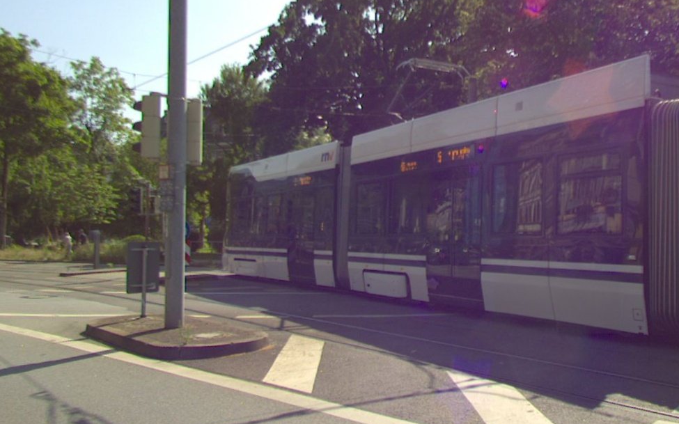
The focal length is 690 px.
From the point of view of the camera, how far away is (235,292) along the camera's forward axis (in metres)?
20.5

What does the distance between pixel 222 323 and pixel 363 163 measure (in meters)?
4.57

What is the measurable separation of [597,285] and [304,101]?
1577 inches

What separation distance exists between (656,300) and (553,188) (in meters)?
5.10

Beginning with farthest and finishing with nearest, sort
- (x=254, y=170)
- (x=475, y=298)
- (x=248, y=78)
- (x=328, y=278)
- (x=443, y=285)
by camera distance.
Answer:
(x=248, y=78) → (x=254, y=170) → (x=328, y=278) → (x=443, y=285) → (x=475, y=298)

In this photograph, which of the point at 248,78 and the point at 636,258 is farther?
the point at 248,78

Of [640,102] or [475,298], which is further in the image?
[475,298]

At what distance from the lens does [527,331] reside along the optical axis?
10.4 meters

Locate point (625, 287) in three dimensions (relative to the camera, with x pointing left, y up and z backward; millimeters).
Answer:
(-3608, -927, -8366)

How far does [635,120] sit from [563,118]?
4.47 feet

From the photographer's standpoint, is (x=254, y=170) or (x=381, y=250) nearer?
(x=381, y=250)

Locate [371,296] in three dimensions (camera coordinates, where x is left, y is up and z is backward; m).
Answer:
(-0.72, -1.76, -14.86)

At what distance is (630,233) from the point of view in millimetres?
8399

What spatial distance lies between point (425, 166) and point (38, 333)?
23.0ft

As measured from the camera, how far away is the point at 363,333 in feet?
36.0

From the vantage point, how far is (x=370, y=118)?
134ft

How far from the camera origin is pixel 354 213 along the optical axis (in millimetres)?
15961

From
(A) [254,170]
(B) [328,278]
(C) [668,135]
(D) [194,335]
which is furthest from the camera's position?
(A) [254,170]

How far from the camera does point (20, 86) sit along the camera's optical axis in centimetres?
4711

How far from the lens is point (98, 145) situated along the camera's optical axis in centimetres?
7303

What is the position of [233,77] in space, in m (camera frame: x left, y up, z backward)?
(10.07, 12.85, -70.72)

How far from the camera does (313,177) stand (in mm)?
17650

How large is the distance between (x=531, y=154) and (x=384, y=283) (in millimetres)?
5029
